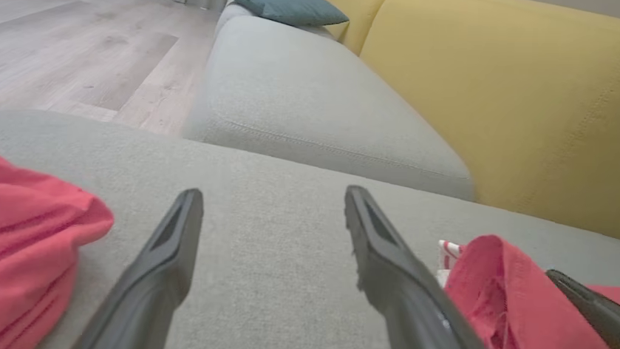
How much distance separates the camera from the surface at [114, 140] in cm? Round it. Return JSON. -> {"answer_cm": 36}
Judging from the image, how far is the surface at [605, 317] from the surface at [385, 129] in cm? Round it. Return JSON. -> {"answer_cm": 51}
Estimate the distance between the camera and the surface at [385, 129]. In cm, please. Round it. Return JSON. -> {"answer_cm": 71}
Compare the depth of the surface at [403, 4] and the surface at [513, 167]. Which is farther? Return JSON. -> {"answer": "surface at [403, 4]"}
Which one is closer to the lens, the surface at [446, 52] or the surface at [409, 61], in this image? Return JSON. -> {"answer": "surface at [446, 52]"}
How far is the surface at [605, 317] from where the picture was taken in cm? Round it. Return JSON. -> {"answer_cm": 23}
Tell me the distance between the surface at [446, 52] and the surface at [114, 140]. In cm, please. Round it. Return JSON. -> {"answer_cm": 90}
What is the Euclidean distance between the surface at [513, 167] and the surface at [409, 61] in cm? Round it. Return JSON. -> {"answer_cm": 57}
